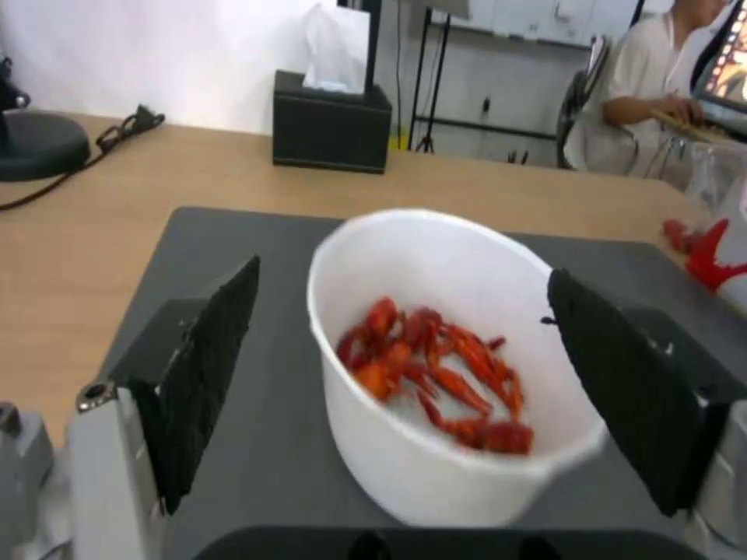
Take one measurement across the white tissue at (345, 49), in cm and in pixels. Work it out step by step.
Physical size ≈ 9.9 cm
Edge pixels: (309, 46), (367, 52)
Apparent size = √((367 - 309)² + (52 - 46)²) = 58 px
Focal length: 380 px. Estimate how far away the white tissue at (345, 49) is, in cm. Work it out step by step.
Distance = focal length × physical size / apparent size = 380 × 9.9 / 58 = 64.9 cm
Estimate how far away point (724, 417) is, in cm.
7.3
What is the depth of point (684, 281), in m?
0.608
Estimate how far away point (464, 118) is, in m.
3.039
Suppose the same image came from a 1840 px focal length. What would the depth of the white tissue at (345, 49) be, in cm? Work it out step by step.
Distance = focal length × physical size / apparent size = 1840 × 9.9 / 58 = 314.1 cm
